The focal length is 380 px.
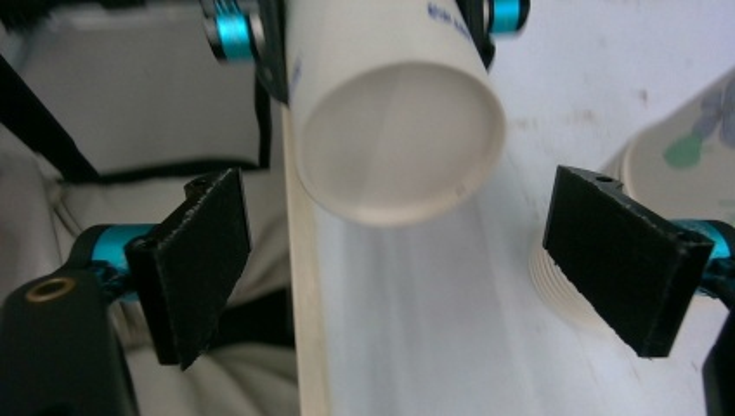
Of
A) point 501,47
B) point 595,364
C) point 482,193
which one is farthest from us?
point 501,47

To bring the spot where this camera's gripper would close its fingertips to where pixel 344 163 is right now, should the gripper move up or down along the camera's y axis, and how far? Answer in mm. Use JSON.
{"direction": "up", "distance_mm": 18}

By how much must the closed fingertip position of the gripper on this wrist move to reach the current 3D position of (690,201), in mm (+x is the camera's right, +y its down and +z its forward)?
(93, -8, 6)

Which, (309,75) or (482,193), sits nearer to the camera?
(309,75)

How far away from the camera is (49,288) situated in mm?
64

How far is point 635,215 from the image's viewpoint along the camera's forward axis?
7.3cm

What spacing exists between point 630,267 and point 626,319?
1.1cm

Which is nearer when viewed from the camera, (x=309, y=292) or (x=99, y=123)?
(x=309, y=292)

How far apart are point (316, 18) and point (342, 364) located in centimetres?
17.2

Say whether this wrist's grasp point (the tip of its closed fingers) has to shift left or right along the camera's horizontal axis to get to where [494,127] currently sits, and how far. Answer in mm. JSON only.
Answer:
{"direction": "right", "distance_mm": 25}

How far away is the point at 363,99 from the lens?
0.09 metres

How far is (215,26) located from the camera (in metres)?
0.12

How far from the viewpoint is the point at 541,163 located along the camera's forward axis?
0.26 metres

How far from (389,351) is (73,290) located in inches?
6.78

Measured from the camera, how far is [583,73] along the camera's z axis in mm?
297

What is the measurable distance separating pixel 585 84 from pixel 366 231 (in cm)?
21.0

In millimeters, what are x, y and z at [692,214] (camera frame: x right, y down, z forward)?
(104, 2, 119)

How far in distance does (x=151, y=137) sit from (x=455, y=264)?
3.419 feet

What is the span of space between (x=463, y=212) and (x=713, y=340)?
15.2 centimetres

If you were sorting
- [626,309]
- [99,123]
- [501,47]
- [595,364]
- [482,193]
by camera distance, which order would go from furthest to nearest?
[99,123] > [501,47] > [482,193] > [595,364] > [626,309]

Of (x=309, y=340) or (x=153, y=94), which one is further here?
(x=153, y=94)

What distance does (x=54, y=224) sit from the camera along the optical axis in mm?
374

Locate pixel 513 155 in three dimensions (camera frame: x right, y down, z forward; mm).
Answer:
(103, -37, 264)

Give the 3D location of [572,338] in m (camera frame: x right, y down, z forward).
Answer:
(0.116, 0.074, 0.210)

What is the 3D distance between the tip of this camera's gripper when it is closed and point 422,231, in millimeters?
130

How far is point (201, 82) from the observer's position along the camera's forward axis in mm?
1099

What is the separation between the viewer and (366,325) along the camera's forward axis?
0.21 metres
